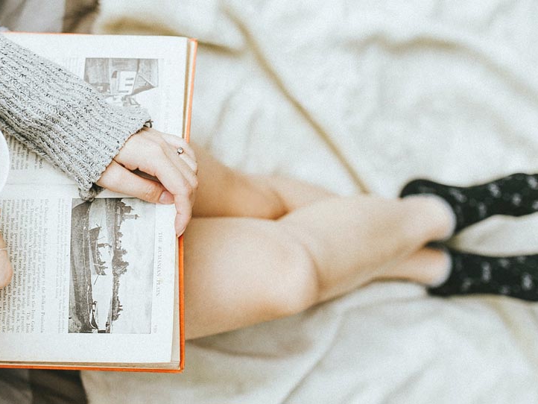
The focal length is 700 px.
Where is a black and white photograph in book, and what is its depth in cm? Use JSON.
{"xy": [112, 266], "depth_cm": 59.8}
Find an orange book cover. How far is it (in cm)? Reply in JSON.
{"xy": [180, 264], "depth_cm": 59.5}
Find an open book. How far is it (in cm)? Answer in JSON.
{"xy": [90, 244], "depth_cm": 59.6}
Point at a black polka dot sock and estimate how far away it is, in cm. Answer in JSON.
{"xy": [492, 197], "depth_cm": 86.2}
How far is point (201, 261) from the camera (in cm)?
66.2
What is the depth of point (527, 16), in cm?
90.6
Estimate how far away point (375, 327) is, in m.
0.85
